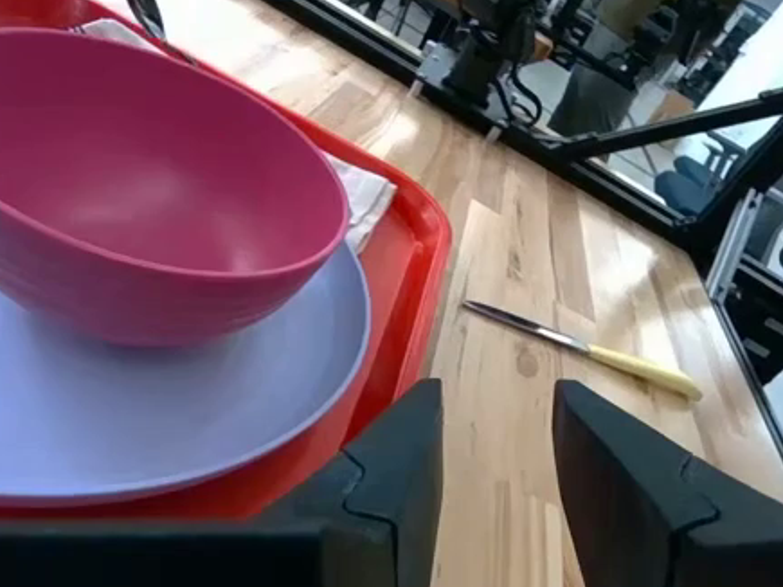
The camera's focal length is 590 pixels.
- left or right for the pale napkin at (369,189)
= left
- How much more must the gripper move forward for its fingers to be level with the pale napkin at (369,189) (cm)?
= 35.7
